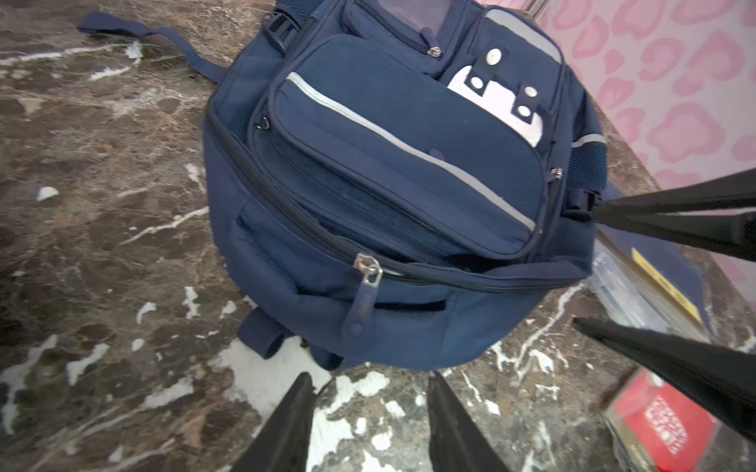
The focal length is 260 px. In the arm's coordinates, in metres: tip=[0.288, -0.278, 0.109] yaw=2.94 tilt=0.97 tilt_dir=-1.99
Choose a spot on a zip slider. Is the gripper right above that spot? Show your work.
Zip slider: at (368, 268)
Where the gripper would land: (321, 384)
Error right in the image ≈ 0.006 m
Error up in the image ≈ 0.049 m
Image right, in the arm's axes = (cos(yaw), sin(yaw)) = (cos(2.94), sin(2.94)) = (-0.980, 0.200)
Image up, in the arm's axes = (-sin(yaw), cos(yaw)) = (-0.200, -0.980)
Move = error right × image right + error up × image up = 0.006 × (-0.980, 0.200) + 0.049 × (-0.200, -0.980) = (-0.016, -0.047) m
New position = tip + move = (0.288, -0.278) + (-0.016, -0.047) = (0.272, -0.325) m
Distance to move = √((-0.016)² + (-0.047)²) = 0.050 m
Lined up (within 0.02 m)? 0.050 ≥ 0.02, so no
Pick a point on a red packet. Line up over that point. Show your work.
Red packet: at (662, 421)
Where the gripper would land: (321, 384)
Error right in the image ≈ 0.318 m
Error up in the image ≈ -0.032 m
Image right, in the arm's axes = (cos(yaw), sin(yaw)) = (cos(2.94), sin(2.94)) = (-0.980, 0.200)
Image up, in the arm's axes = (-sin(yaw), cos(yaw)) = (-0.200, -0.980)
Move = error right × image right + error up × image up = 0.318 × (-0.980, 0.200) + (-0.032) × (-0.200, -0.980) = (-0.305, 0.095) m
New position = tip + move = (0.288, -0.278) + (-0.305, 0.095) = (-0.017, -0.183) m
Distance to move = √((-0.305)² + 0.095²) = 0.319 m
Lined up already (within 0.02 m)? 0.319 ≥ 0.02, so no
